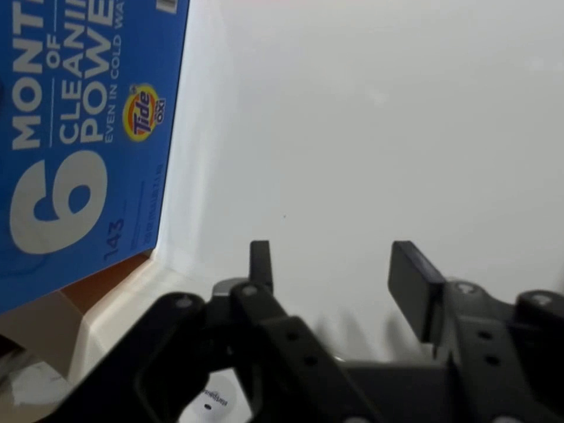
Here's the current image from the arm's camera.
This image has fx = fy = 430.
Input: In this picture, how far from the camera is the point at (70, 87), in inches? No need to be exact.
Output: Approximately 11 in.
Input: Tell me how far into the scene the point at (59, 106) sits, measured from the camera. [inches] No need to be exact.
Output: Roughly 11 in.
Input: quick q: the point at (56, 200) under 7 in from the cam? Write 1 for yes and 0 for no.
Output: 0
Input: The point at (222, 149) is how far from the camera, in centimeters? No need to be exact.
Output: It's roughly 39 cm from the lens.
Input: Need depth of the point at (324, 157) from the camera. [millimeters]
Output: Maybe 353 mm.
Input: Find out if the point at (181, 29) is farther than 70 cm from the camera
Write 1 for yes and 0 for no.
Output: 0
